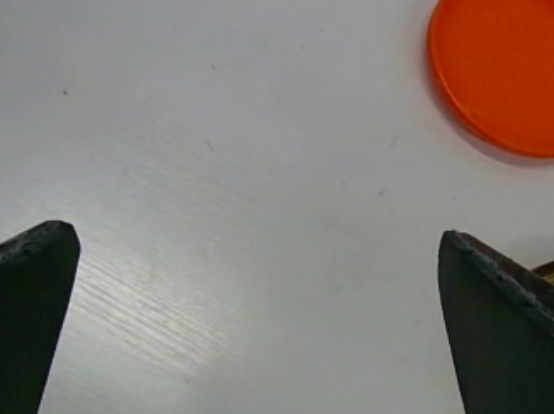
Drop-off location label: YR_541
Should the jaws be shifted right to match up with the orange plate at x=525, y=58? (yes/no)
Yes
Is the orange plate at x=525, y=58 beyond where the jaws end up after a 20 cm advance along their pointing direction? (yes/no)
Yes
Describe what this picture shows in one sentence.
Two dark gripper fingers reach in from the sides over a pale, scuffed surface, with a round orange object at the upper right and a sliver of something else at the right edge.
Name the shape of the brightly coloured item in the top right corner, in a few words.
Round, like a disc
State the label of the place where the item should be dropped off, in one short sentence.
The drop-off location label is YR_541.
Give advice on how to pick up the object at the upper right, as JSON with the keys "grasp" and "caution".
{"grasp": "pinch the rim at its edge", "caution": "move closer first, since it is partly out of view"}
